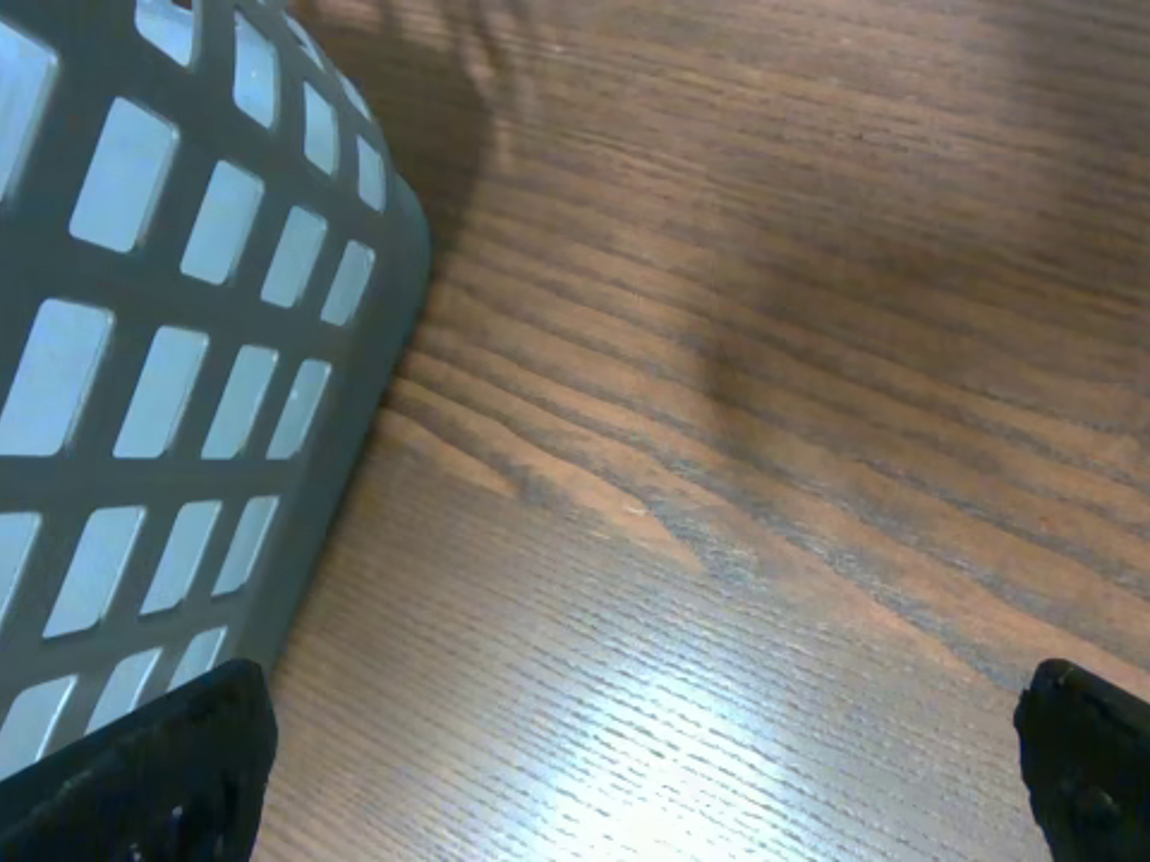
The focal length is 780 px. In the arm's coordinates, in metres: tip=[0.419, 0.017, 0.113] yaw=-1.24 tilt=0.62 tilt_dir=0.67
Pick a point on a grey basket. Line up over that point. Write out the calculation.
Grey basket: at (130, 369)
Spot straight below the gripper: (731, 611)
Error right in the image ~ -0.088 m
Error up in the image ~ 0.046 m
Image right, in the arm's axes = (cos(yaw), sin(yaw)) = (cos(-1.24), sin(-1.24)) = (0.325, -0.946)
Image up, in the arm's axes = (-sin(yaw), cos(yaw)) = (0.946, 0.325)
Move = error right * image right + error up * image up = -0.088 * (0.325, -0.946) + 0.046 * (0.946, 0.325) = (0.015, 0.098) m
New position = tip + move = (0.419, 0.017) + (0.015, 0.098) = (0.434, 0.115) m
Distance to move = sqrt(0.015**2 + 0.098**2) = 0.099 m
Lined up already (within 0.02 m)? 0.099 >= 0.02, so no
